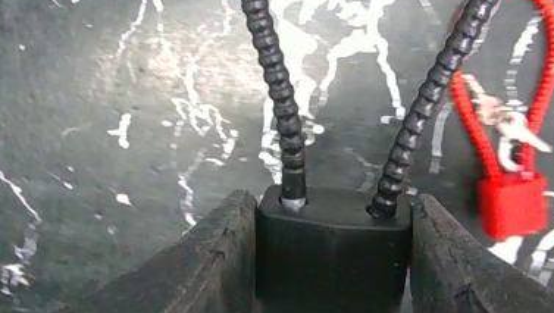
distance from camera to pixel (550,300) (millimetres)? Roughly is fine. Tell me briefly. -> Estimated at 84 mm.
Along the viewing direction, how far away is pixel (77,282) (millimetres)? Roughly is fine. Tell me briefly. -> Somewhere near 324 mm.
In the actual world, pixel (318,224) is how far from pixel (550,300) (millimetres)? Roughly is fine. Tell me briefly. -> I get 58 mm.
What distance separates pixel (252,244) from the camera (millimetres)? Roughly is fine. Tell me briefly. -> 130 mm or so.
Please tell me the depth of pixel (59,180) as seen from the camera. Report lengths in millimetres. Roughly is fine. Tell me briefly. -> Looks like 300 mm.
